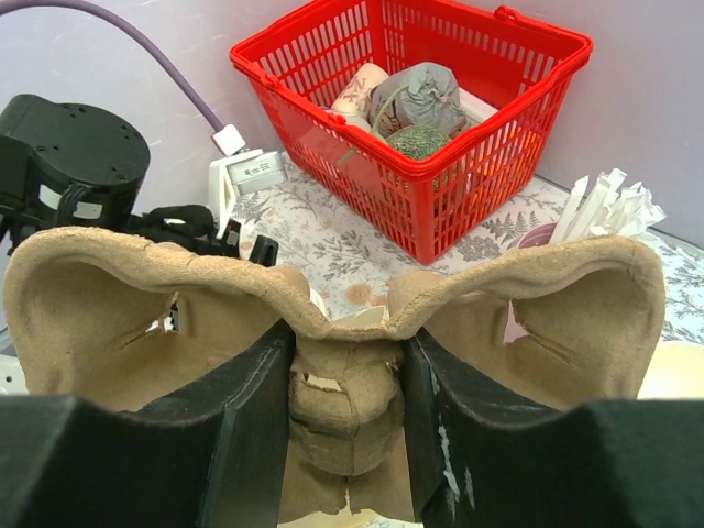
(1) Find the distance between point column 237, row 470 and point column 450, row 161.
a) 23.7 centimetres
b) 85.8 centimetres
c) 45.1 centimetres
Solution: c)
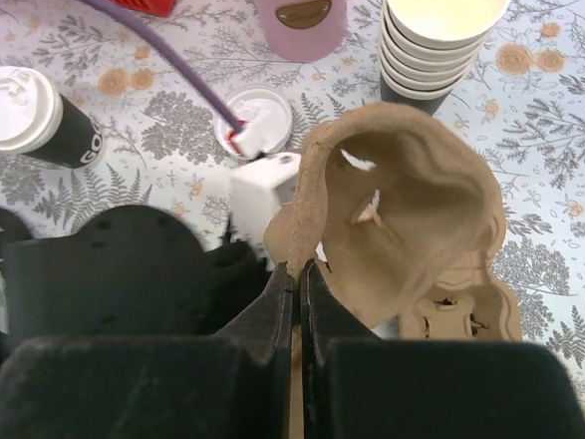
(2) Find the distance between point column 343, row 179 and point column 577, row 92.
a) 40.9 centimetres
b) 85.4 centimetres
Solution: a)
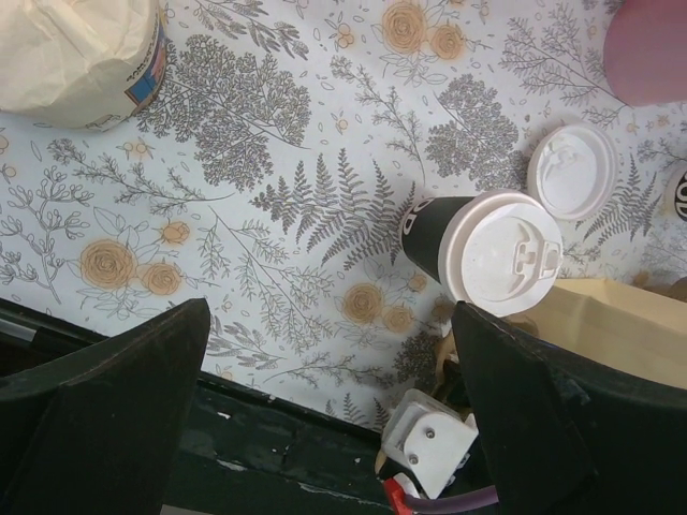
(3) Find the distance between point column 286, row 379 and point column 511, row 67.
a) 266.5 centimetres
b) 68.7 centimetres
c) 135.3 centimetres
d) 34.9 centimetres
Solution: d)
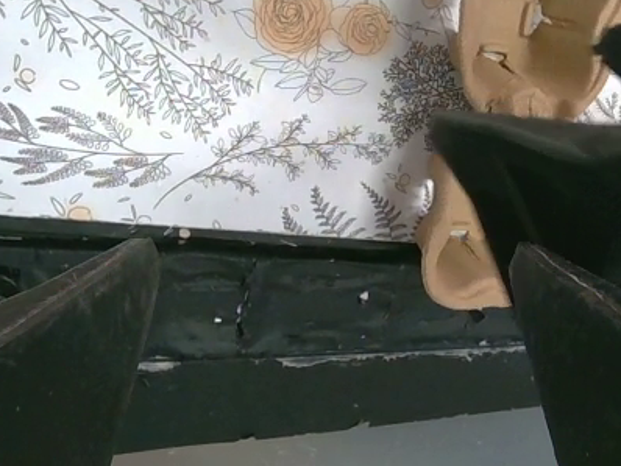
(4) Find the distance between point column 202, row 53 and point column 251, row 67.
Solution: 2.5 centimetres
